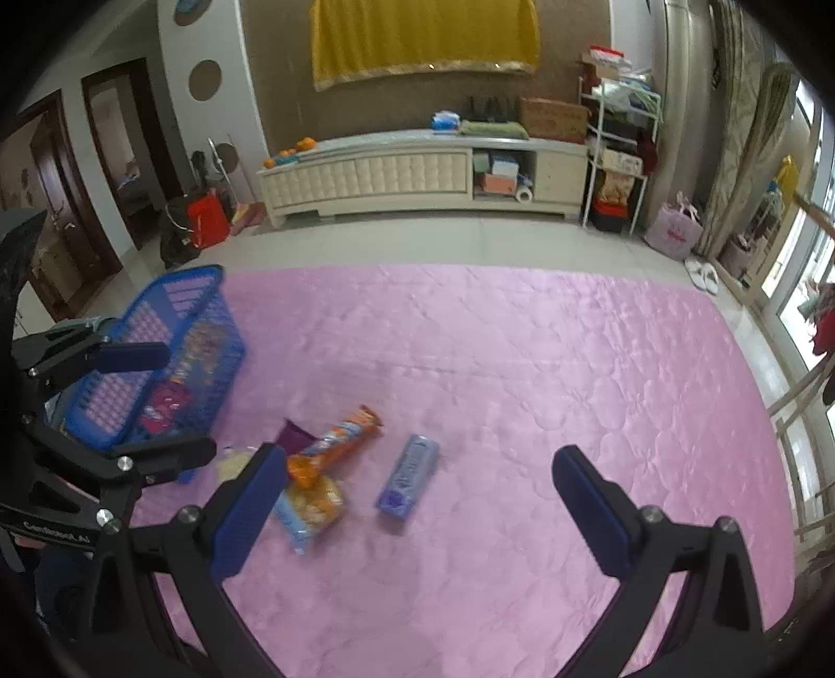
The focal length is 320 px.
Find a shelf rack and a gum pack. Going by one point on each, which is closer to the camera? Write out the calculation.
Shelf rack: at (618, 157), depth ≈ 103.0 cm
Gum pack: at (408, 476), depth ≈ 26.1 cm
Compare the depths: 26.1 < 103.0
Closer to the camera: gum pack
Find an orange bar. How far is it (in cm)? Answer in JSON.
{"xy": [341, 435], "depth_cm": 27.7}
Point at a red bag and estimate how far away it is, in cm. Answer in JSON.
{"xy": [206, 224], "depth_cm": 149.7}
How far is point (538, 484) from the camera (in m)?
0.262
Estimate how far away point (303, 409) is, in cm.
33.4
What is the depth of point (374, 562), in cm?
22.9
